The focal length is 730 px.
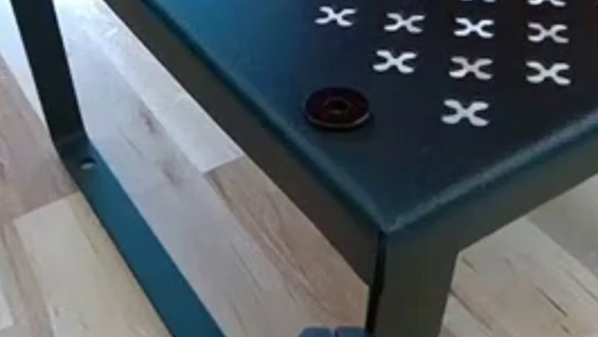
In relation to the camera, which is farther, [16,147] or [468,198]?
[16,147]

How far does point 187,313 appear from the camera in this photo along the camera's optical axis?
0.24m

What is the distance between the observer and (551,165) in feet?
0.33

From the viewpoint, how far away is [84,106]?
1.080 ft

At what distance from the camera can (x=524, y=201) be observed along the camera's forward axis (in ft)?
0.33

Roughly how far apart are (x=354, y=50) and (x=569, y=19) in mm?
35

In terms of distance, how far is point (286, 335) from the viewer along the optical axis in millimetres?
233

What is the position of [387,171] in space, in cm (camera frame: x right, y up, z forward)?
(1.1, -0.1, 9.6)

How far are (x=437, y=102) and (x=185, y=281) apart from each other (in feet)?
0.54

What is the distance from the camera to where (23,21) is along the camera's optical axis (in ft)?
0.88

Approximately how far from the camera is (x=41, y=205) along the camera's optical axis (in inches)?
11.13

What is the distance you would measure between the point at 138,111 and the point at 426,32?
0.23m

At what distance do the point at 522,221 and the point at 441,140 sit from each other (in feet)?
0.59

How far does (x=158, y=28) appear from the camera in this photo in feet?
0.43

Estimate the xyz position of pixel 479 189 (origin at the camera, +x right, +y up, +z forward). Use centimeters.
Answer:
(2.3, -0.3, 9.5)

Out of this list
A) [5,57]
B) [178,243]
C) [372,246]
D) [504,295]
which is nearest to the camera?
[372,246]

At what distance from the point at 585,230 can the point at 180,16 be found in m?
0.19

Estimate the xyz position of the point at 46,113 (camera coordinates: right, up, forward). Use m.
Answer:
(-0.103, 0.022, 0.297)

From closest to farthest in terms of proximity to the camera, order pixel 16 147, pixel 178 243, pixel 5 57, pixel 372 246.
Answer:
1. pixel 372 246
2. pixel 178 243
3. pixel 16 147
4. pixel 5 57

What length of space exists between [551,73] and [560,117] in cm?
1.0

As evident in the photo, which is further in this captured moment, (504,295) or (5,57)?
(5,57)

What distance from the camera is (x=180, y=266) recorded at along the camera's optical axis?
258mm

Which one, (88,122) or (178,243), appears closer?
(178,243)
